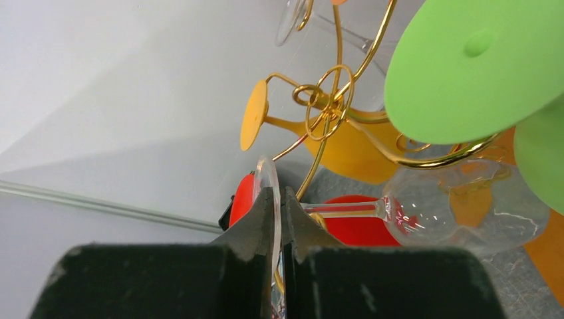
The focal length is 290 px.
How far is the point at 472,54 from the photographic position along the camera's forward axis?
9.5 cm

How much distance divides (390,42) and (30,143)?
91.8 centimetres

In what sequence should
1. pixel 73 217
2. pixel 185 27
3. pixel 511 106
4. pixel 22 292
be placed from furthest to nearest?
pixel 73 217, pixel 22 292, pixel 185 27, pixel 511 106

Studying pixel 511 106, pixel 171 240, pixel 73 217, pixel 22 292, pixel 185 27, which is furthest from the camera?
pixel 171 240

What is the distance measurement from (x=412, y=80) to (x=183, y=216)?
3.416ft

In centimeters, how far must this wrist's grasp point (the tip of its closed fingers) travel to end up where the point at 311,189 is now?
71.5

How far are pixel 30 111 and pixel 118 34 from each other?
0.34 meters

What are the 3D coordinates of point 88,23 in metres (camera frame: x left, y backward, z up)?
(0.361, -0.534, 0.257)

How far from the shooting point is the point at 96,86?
634mm

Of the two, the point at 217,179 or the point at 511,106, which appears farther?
the point at 217,179

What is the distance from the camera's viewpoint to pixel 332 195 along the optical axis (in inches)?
29.50

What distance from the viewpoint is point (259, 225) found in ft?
0.30

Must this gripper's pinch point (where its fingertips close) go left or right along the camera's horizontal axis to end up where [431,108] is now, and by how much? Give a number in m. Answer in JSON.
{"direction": "right", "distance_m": 0.055}

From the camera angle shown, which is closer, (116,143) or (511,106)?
(511,106)

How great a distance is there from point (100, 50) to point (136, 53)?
0.07 m

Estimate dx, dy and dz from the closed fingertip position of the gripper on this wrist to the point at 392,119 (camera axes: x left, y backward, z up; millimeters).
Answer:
(-47, 33, 33)

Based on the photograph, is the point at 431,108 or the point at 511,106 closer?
the point at 511,106

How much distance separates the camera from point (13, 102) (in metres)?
0.66

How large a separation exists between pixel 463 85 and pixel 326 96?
0.370 feet

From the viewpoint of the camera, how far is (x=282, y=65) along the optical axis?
60.9cm

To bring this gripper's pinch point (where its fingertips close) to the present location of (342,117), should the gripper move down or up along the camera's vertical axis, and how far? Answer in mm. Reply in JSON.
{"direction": "up", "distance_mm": 45}

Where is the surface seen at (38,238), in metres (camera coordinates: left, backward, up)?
(0.692, -0.813, -0.224)

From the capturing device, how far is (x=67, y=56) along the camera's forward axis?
58.0cm

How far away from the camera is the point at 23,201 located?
2.752 feet

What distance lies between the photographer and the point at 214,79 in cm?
63.2

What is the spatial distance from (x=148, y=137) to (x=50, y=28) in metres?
0.30

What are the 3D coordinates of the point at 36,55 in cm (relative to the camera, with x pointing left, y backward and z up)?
(49.3, -57.7, 21.3)
